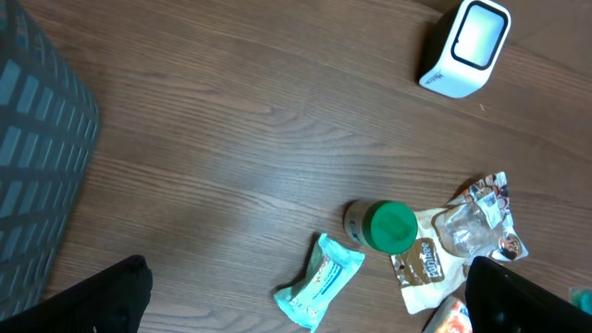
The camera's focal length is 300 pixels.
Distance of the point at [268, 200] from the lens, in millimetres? 420
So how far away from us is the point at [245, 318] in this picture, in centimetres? 40.1
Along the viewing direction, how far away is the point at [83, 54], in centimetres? 37.7
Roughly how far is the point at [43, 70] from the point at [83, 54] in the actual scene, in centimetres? 19.0
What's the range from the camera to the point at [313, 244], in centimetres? 43.0
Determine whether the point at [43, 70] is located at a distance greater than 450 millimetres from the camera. no
